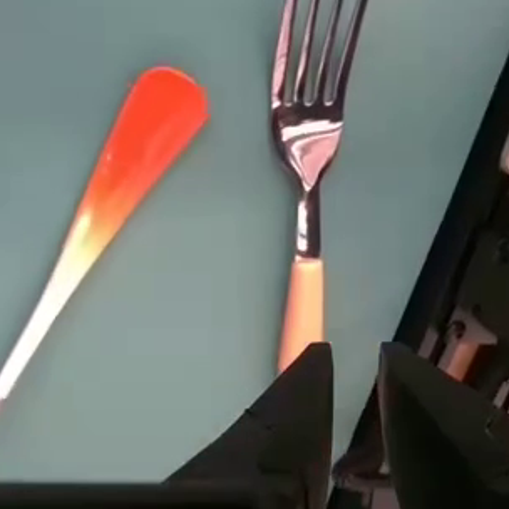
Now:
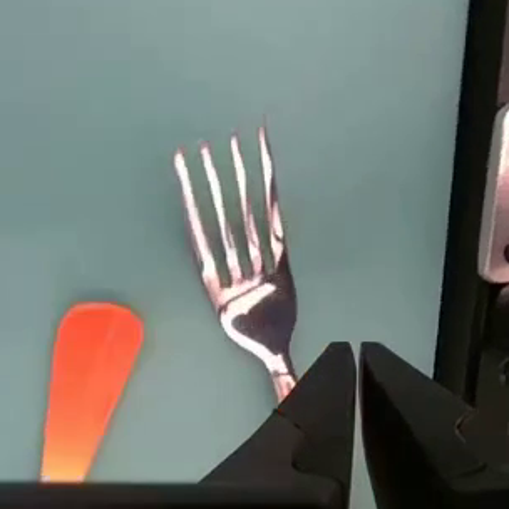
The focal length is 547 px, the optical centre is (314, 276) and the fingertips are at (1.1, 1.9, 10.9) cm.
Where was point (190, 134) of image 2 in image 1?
out of view
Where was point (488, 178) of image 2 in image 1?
out of view
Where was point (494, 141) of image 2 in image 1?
out of view
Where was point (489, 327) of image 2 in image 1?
[494, 212]
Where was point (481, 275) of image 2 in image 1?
[501, 163]
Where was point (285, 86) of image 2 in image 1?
out of view
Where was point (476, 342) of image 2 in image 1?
[480, 220]
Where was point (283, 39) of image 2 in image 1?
out of view
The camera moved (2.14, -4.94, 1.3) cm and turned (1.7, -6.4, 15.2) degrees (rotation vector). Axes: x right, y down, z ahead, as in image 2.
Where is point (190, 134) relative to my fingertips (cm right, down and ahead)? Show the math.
Match in image 1: out of view, so can't triangulate
Depth ≈ 13.1 cm
Right of the camera = (x − centre x) × depth ÷ focal length = (190 − 314) × 13.1 ÷ 547 = -3.0 cm
Down from the camera = (y − centre y) × depth ÷ focal length = (134 − 276) × 13.1 ÷ 547 = -3.4 cm
From the fingertips = (right, down, depth) − fingertips = (-3.0, -3.4, 13.1) − (1.1, 1.9, 10.9) = (-4.1, -5.3, 2.2) cm
Between the fingers? no
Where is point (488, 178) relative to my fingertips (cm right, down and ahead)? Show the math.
Match in image 1: out of view, so can't triangulate
Depth ≈ 15.4 cm
Right of the camera = (x − centre x) × depth ÷ focal length = (488 − 314) × 15.4 ÷ 547 = 4.9 cm
Down from the camera = (y − centre y) × depth ÷ focal length = (178 − 276) × 15.4 ÷ 547 = -2.8 cm
From the fingertips = (right, down, depth) − fingertips = (4.9, -2.8, 15.4) − (1.1, 1.9, 10.9) = (3.8, -4.7, 4.5) cm
Between the fingers? no
